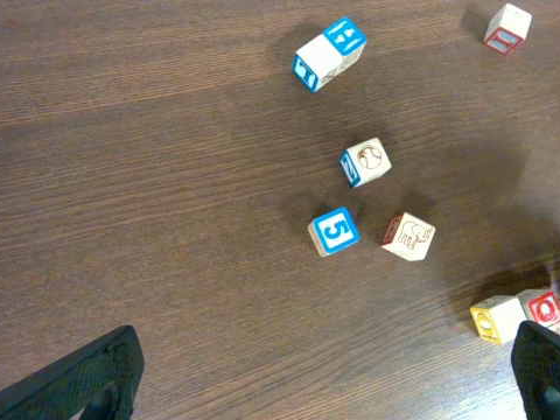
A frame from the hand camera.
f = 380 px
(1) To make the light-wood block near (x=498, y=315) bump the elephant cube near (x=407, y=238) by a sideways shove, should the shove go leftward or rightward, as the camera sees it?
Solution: Leftward.
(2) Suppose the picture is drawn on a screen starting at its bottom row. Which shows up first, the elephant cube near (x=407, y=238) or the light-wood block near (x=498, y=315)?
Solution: The light-wood block.
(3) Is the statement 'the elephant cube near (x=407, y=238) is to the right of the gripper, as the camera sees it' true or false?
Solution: True.
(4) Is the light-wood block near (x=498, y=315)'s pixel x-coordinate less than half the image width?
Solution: No.
